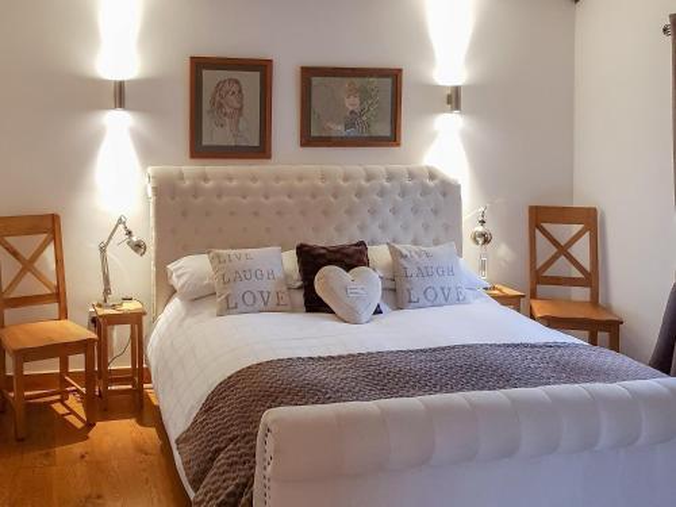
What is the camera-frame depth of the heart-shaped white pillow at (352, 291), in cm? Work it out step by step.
Edge pixels: (315, 291), (382, 291)
True size across the view: about 31.7 cm
Size in the image = 382 - 315 = 67 px
Focal length: about 830 px
Distance = focal length * true size / size in the image = 830 * 31.7 / 67 = 392.7 cm
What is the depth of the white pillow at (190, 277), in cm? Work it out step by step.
Edge pixels: (167, 280), (211, 267)
True size across the view: about 23.2 cm
Size in the image = sqrt((211 - 167)^2 + (280 - 267)^2) = 46 px
Distance = focal length * true size / size in the image = 830 * 23.2 / 46 = 418.6 cm
